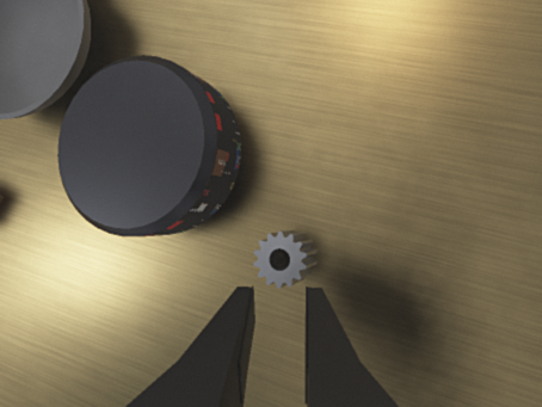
### Determine how far the end effector tips are from the can.
95 mm

### How much should the hand move in the plane normal to the approach direction to point right at the bowl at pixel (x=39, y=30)?
148 mm to the left / 76 mm up

### Tell me whether the jaws would still fall short of the gear once pushed 30 mm along their axis. Yes or no?
yes

### In a straight line, how far is point (x=272, y=155) from the fingertips?
87 mm

### gripper pushed 300 mm where it points... still short of the bowl? Yes or no?
no

### Which side would I find point (x=424, y=91) on relative to my fingers, left or right?
right

### Report the depth value at point (x=424, y=91).
199 mm

